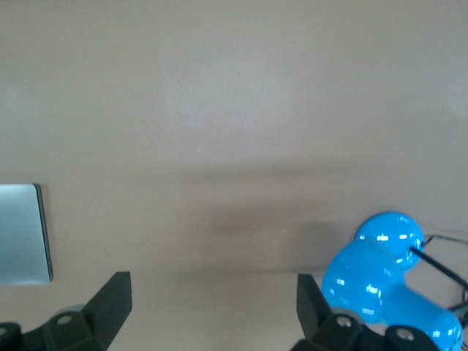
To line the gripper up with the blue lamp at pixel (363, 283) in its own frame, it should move 16.4 centimeters right and 8.7 centimeters down.
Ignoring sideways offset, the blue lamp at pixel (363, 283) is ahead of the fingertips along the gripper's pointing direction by 16.1 centimeters.
